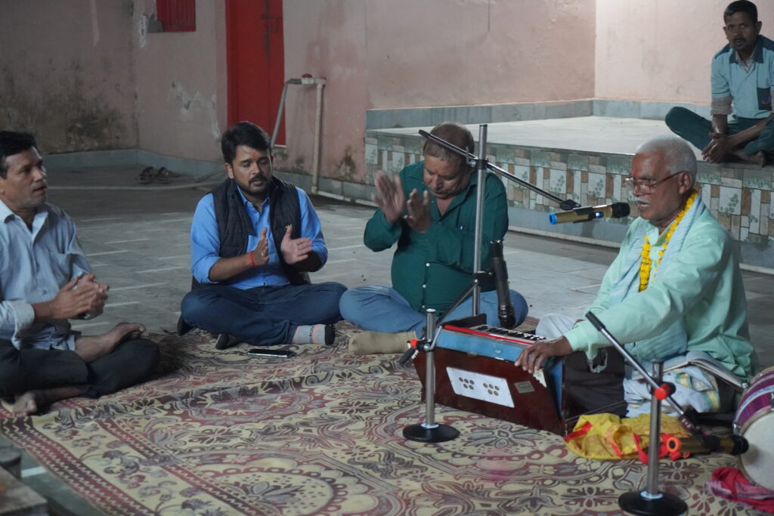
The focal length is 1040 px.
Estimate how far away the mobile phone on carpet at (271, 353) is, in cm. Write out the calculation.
Opposite edges: (246, 352), (295, 354)
True size parallel to the image plane: about 20.8 cm
Apparent size = sqrt((295 - 246)^2 + (354 - 352)^2) = 49 px
Distance = focal length * true size / apparent size = 1040 * 20.8 / 49 = 441.5 cm
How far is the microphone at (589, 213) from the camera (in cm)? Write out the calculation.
Opposite edges: (548, 217), (630, 208)
True size parallel to the image plane: about 24.1 cm
Apparent size = sqrt((630 - 548)^2 + (217 - 208)^2) = 82 px
Distance = focal length * true size / apparent size = 1040 * 24.1 / 82 = 305.7 cm
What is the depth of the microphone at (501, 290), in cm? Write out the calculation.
Opposite edges: (496, 241), (508, 328)
True size parallel to the image plane: about 28.8 cm
Apparent size = sqrt((508 - 496)^2 + (328 - 241)^2) = 88 px
Distance = focal length * true size / apparent size = 1040 * 28.8 / 88 = 340.4 cm
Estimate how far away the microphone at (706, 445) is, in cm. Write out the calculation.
Opposite edges: (663, 444), (749, 444)
True size parallel to the image plane: about 23.4 cm
Apparent size = 749 - 663 = 86 px
Distance = focal length * true size / apparent size = 1040 * 23.4 / 86 = 283.0 cm
